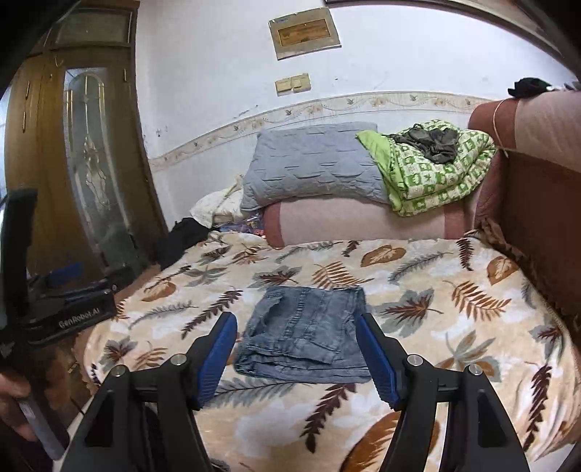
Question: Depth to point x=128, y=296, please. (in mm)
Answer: 652 millimetres

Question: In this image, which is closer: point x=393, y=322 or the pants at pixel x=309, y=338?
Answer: the pants at pixel x=309, y=338

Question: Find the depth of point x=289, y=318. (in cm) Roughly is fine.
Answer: 42 centimetres

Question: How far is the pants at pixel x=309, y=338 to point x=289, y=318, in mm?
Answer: 77 millimetres

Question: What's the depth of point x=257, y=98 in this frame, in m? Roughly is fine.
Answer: 0.92 metres

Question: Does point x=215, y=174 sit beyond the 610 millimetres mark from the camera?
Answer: yes

